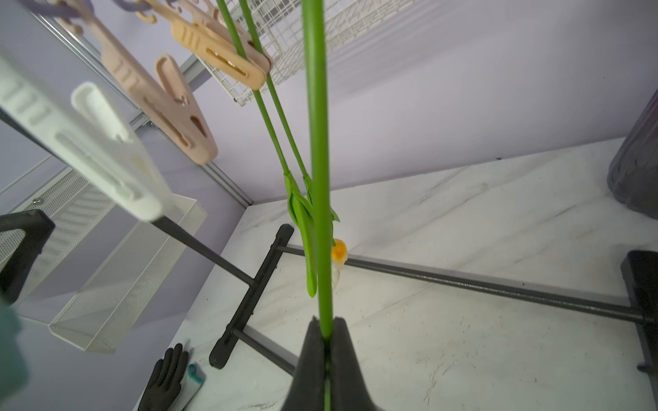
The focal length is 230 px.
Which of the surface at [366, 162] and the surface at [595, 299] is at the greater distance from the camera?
the surface at [366, 162]
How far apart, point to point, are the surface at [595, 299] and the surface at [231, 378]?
550 mm
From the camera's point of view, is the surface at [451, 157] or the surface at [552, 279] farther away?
the surface at [451, 157]
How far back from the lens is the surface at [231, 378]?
436 mm
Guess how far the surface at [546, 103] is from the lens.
352 mm
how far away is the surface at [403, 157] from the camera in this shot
505 mm
